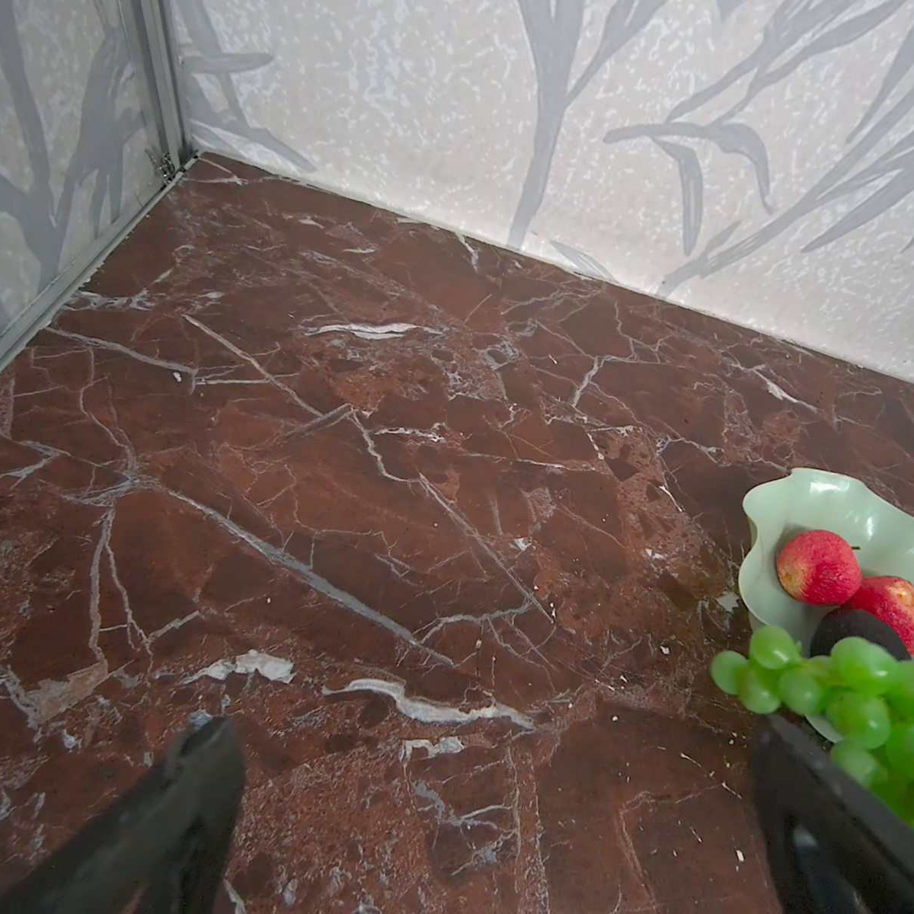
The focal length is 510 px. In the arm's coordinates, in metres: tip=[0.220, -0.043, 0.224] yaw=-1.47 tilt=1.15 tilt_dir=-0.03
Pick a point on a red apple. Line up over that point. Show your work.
Red apple: pixel (819, 573)
Going straight down, the gripper lands at: (364, 839)
Error right in the picture: about 0.317 m
Error up in the picture: about 0.157 m
Picture right, in the arm's axes = (cos(yaw), sin(yaw)) = (cos(-1.47), sin(-1.47)) = (0.101, -0.995)
Picture up, in the arm's axes = (-sin(yaw), cos(yaw)) = (0.995, 0.101)
Move = error right * picture right + error up * picture up = 0.317 * (0.101, -0.995) + 0.157 * (0.995, 0.101) = (0.188, -0.300) m
New position = tip + move = (0.220, -0.043) + (0.188, -0.300) = (0.408, -0.343) m
Length of the move = sqrt(0.188^2 + (-0.300)^2) = 0.354 m
Lined up to begin with (within 0.02 m)? 0.354 >= 0.02, so no
